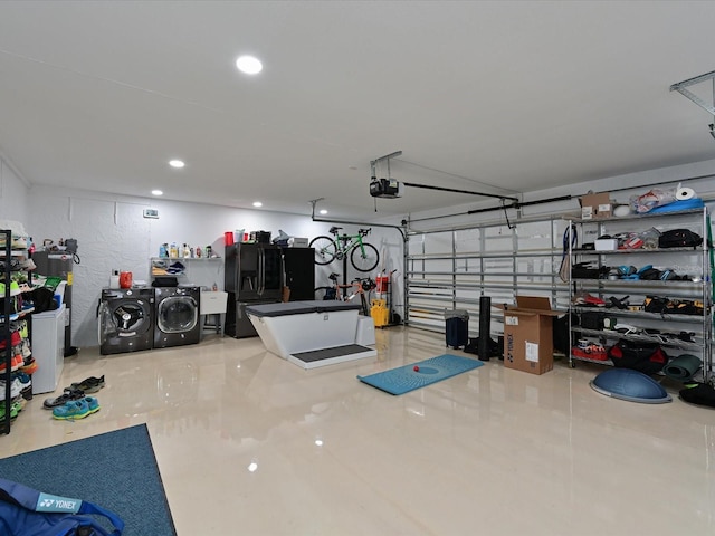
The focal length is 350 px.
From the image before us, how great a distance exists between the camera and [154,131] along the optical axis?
337 centimetres

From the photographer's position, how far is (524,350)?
4609mm

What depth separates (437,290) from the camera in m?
7.54

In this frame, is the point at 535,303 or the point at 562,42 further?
the point at 535,303

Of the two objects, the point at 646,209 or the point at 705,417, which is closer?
the point at 705,417

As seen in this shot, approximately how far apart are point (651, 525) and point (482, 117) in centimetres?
304

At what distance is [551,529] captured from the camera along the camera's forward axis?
5.98 feet

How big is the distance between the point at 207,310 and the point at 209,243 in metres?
1.55

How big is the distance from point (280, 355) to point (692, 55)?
5190mm

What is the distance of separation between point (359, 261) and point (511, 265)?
4037 millimetres

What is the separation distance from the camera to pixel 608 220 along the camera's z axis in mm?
4805

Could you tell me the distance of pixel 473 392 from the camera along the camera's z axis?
3824mm

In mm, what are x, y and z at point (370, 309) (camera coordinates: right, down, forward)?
(309, 1007, 8297)

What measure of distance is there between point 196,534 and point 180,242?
19.7ft

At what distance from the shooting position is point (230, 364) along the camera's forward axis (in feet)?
16.1

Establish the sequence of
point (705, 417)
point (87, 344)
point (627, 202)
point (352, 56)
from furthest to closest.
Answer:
point (87, 344)
point (627, 202)
point (705, 417)
point (352, 56)

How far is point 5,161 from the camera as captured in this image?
4121mm

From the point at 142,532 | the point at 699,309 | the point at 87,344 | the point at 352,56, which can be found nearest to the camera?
the point at 142,532

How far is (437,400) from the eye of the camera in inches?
141

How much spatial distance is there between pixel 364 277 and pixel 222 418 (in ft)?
21.1

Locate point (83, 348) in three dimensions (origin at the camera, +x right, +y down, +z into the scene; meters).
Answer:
(-4.61, 1.36, 5.80)

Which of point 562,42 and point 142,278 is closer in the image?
point 562,42

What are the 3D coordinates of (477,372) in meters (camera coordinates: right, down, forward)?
(1.59, 1.38, 4.57)
